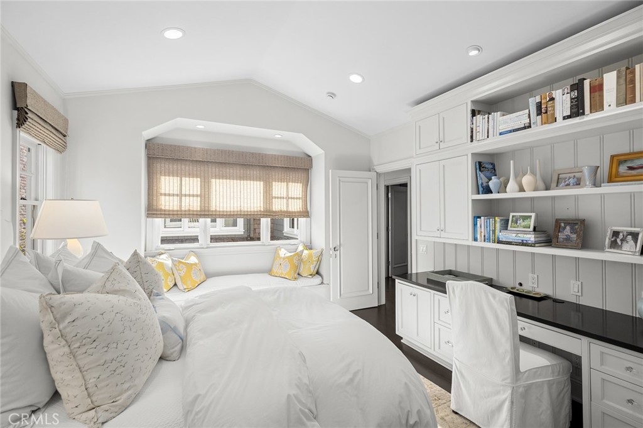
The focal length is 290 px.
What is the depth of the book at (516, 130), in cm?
245.0
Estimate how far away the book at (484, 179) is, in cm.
276.0
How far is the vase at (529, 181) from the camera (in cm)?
236.8
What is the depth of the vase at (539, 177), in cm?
246.2
